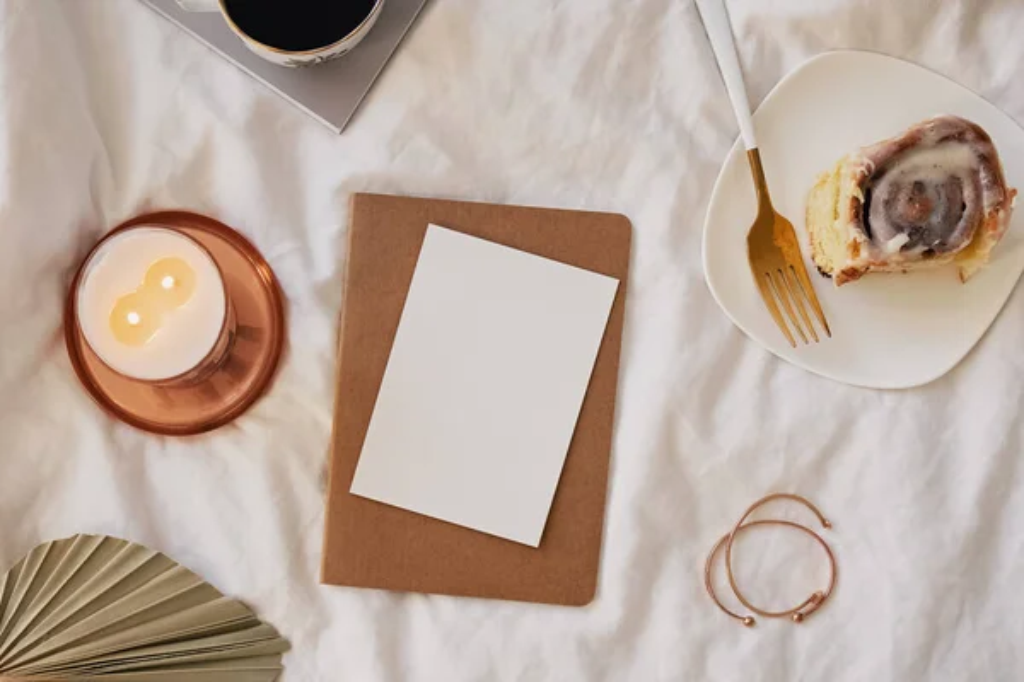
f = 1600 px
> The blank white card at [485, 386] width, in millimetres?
roughly 105 millimetres
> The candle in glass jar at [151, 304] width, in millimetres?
roughly 79 millimetres
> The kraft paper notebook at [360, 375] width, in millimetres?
roughly 148 millimetres
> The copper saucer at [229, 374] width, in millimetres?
roughly 118 millimetres
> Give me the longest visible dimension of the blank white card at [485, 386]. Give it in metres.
roughly 0.149 metres
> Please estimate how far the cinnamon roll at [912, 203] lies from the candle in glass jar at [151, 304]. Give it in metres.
roughly 0.391 metres
